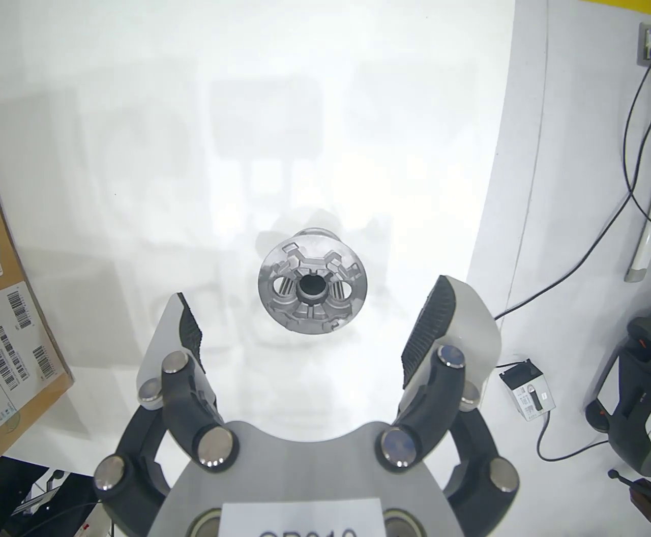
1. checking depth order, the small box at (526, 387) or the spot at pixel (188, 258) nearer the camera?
The spot at pixel (188, 258).
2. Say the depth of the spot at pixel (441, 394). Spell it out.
Seven centimetres.
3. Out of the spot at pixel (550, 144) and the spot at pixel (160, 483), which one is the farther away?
The spot at pixel (550, 144).
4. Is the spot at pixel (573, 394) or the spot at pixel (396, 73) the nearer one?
The spot at pixel (396, 73).
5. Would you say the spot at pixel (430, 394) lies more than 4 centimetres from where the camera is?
Yep.
